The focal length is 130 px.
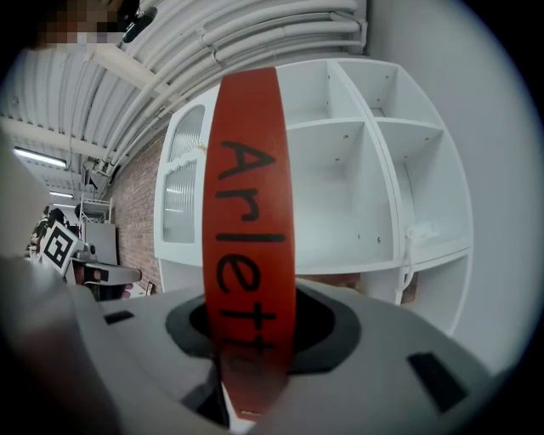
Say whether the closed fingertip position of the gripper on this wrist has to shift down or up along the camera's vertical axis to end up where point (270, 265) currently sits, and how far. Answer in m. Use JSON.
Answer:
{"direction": "up", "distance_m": 0.031}

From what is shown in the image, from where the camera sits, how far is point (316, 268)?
232 mm

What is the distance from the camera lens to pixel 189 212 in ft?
1.089

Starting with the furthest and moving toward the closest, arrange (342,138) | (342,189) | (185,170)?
(342,189), (185,170), (342,138)

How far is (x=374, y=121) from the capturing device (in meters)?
0.207

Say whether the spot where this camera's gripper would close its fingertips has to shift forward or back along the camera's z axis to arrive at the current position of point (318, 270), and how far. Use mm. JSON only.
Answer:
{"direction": "forward", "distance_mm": 123}

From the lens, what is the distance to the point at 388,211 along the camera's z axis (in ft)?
0.625

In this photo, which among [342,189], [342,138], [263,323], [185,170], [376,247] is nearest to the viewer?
[263,323]

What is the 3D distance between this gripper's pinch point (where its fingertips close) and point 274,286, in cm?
5.5

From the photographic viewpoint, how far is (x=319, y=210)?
0.457 m

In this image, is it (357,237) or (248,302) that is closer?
(248,302)

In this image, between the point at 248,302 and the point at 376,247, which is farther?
the point at 376,247

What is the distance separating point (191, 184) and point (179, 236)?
162 millimetres

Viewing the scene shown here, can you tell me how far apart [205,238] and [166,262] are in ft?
1.736

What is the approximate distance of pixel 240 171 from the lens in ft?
0.202

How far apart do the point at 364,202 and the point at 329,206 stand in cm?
15.1

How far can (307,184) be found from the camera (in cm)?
47.8

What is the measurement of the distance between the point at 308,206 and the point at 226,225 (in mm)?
444

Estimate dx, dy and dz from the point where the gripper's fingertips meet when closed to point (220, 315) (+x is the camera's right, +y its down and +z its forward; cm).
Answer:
(-1.9, -0.1, -5.1)

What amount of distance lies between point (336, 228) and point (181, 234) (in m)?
0.516

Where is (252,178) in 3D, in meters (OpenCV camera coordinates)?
(-0.008, -0.019, 0.061)

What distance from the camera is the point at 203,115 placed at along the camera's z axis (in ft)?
1.151

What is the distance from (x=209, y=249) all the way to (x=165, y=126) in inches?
73.66

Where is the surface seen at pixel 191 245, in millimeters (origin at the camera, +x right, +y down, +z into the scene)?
(-210, 76, 312)

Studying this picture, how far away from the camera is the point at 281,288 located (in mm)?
56

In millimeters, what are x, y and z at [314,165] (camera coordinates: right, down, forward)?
(167, -194, 447)
